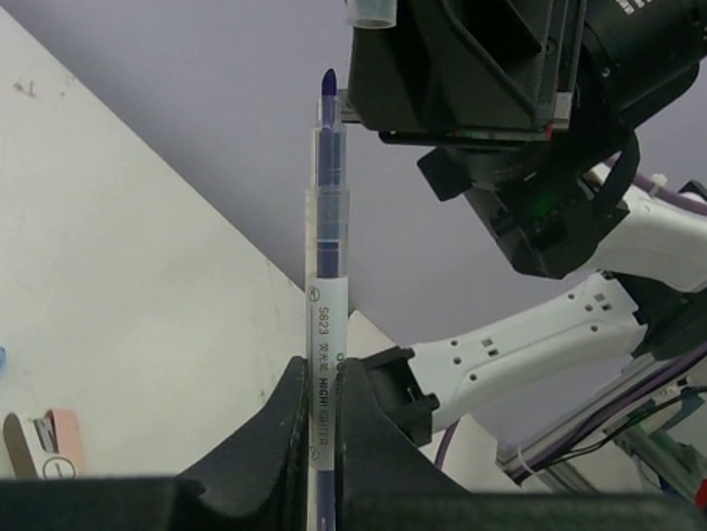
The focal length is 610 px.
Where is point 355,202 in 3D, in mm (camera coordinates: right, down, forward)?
(2, -79, 772)

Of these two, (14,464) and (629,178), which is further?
(14,464)

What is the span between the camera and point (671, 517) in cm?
3.4

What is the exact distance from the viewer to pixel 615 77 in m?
0.263

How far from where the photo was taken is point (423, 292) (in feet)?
2.582

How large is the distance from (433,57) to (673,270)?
0.349 m

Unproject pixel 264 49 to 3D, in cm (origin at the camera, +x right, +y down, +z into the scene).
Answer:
(-10.6, -25.6, 73.8)

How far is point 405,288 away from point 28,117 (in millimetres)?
470

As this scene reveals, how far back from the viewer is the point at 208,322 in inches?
24.14

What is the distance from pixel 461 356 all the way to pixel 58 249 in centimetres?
36.7

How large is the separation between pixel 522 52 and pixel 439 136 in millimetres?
35

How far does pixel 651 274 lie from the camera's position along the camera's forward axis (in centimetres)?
42.0

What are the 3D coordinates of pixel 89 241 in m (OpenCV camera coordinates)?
(-0.250, -0.023, 0.579)

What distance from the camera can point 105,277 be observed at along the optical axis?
0.562m

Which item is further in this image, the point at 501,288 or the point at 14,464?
the point at 501,288

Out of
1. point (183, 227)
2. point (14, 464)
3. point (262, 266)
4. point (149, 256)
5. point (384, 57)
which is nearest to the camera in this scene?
point (384, 57)

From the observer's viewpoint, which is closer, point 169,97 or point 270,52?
point 270,52

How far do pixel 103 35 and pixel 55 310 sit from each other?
0.437 meters

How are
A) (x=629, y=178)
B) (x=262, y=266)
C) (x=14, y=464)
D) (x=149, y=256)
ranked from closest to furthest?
(x=629, y=178)
(x=14, y=464)
(x=149, y=256)
(x=262, y=266)

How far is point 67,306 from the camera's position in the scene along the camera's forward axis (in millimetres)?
507

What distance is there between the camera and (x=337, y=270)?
0.448 ft

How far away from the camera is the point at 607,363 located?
0.741 metres

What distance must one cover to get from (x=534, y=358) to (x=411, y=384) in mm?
103
